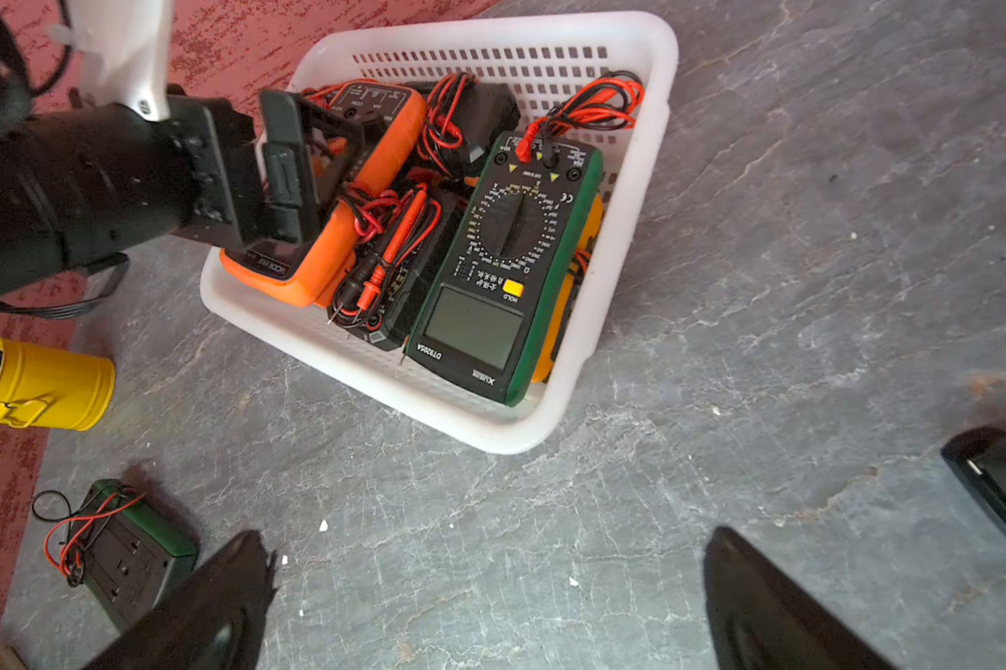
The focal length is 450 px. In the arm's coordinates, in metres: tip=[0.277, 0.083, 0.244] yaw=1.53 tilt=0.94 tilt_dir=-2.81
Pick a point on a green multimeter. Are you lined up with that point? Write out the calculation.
Green multimeter: at (479, 331)
Where the gripper would land if lowered vertically: (642, 521)
Offset right in the image ~ -0.076 m
Offset up in the image ~ 0.106 m
Image right, in the arm's axes = (cos(yaw), sin(yaw)) = (cos(1.53), sin(1.53)) = (0.041, 0.999)
Image up, in the arm's axes = (-sin(yaw), cos(yaw)) = (-0.999, 0.041)
Move = offset right * image right + offset up * image up = -0.076 * (0.041, 0.999) + 0.106 * (-0.999, 0.041) = (-0.109, -0.072) m
New position = tip + move = (0.277, 0.083) + (-0.109, -0.072) = (0.168, 0.011) m
Distance to move = sqrt((-0.109)**2 + (-0.072)**2) = 0.131 m
Lined up (within 0.02 m)? 0.131 >= 0.02, so no
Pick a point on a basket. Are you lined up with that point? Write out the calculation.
Basket: at (542, 53)
Where the gripper would land if lowered vertically: (642, 521)
Offset right in the image ~ -0.020 m
Offset up in the image ~ 0.290 m
Image right, in the arm's axes = (cos(yaw), sin(yaw)) = (cos(1.53), sin(1.53)) = (0.041, 0.999)
Image up, in the arm's axes = (-sin(yaw), cos(yaw)) = (-0.999, 0.041)
Move = offset right * image right + offset up * image up = -0.020 * (0.041, 0.999) + 0.290 * (-0.999, 0.041) = (-0.291, -0.008) m
New position = tip + move = (0.277, 0.083) + (-0.291, -0.008) = (-0.014, 0.075) m
Distance to move = sqrt((-0.291)**2 + (-0.008)**2) = 0.291 m
Lined up (within 0.02 m)? 0.291 >= 0.02, so no
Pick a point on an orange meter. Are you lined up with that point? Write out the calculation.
Orange meter: at (297, 272)
Where the gripper would land if lowered vertically: (642, 521)
Offset right in the image ~ -0.165 m
Offset up in the image ~ 0.131 m
Image right, in the arm's axes = (cos(yaw), sin(yaw)) = (cos(1.53), sin(1.53)) = (0.041, 0.999)
Image up, in the arm's axes = (-sin(yaw), cos(yaw)) = (-0.999, 0.041)
Move = offset right * image right + offset up * image up = -0.165 * (0.041, 0.999) + 0.131 * (-0.999, 0.041) = (-0.138, -0.159) m
New position = tip + move = (0.277, 0.083) + (-0.138, -0.159) = (0.139, -0.076) m
Distance to move = sqrt((-0.138)**2 + (-0.159)**2) = 0.211 m
Lined up (within 0.02 m)? 0.211 >= 0.02, so no
